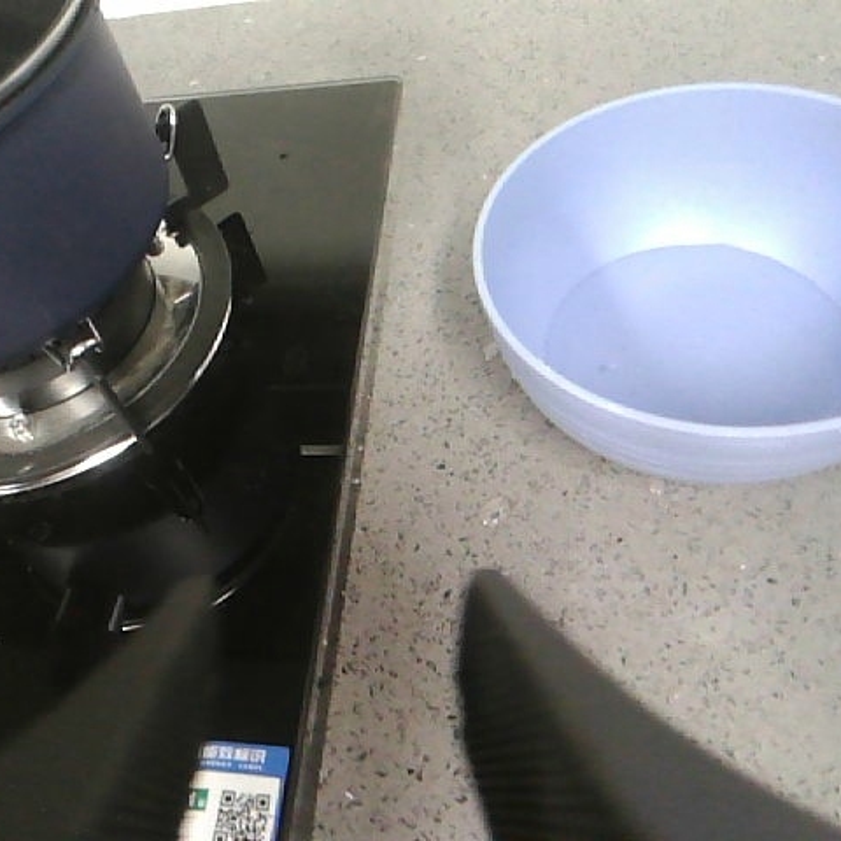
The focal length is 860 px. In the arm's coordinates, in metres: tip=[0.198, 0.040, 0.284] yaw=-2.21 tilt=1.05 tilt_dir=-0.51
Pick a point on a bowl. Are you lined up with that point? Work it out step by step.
Bowl: at (689, 249)
Where the gripper would land if lowered straight down: below the picture
Error right in the picture ≈ 0.108 m
Error up in the picture ≈ 0.207 m
Picture right, in the arm's axes = (cos(yaw), sin(yaw)) = (cos(-2.21), sin(-2.21)) = (-0.597, -0.803)
Picture up, in the arm's axes = (-sin(yaw), cos(yaw)) = (0.803, -0.597)
Move = error right · picture right + error up · picture up = 0.108 · (-0.597, -0.803) + 0.207 · (0.803, -0.597) = (0.102, -0.210) m
New position = tip + move = (0.198, 0.040) + (0.102, -0.210) = (0.300, -0.170) m
Distance to move = √(0.102² + (-0.210)²) = 0.233 m
Lined up (within 0.02 m)? 0.233 ≥ 0.02, so no
